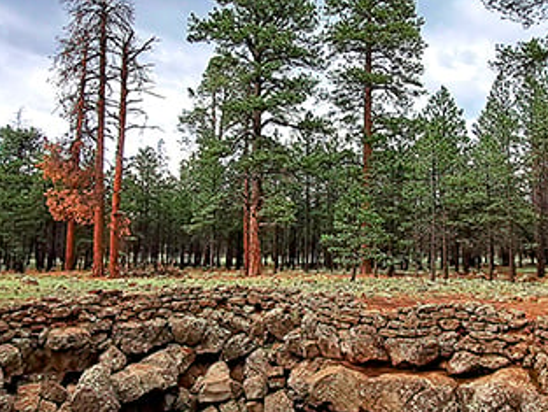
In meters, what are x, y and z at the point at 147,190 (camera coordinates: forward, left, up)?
(38.07, 10.40, 1.40)

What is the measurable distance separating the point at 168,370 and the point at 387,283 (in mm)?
8679

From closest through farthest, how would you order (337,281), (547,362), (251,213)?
(547,362)
(337,281)
(251,213)

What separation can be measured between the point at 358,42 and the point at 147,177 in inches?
968

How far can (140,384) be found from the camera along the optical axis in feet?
25.0

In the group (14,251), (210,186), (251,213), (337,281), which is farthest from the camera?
(14,251)

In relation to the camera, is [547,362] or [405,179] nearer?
[547,362]

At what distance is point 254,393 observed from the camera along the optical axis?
24.8ft

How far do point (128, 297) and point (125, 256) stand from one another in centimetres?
2290

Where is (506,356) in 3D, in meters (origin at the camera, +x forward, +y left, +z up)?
(6.22, -3.54, -2.25)

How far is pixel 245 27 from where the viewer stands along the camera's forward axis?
17575 millimetres

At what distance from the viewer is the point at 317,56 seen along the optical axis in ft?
61.7

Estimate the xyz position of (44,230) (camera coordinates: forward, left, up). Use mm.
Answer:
(38123, 18809, -1998)

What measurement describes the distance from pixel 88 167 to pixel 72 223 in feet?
19.8

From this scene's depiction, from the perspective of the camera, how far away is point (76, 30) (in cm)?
1679

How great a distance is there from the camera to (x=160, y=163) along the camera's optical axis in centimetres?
3906

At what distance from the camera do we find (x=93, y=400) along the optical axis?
7254 millimetres

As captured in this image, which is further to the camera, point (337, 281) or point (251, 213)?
point (251, 213)

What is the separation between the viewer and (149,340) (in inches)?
331

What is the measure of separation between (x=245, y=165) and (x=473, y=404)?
497 inches

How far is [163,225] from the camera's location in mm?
43249

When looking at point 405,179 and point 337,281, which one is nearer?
point 337,281

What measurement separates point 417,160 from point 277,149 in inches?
322
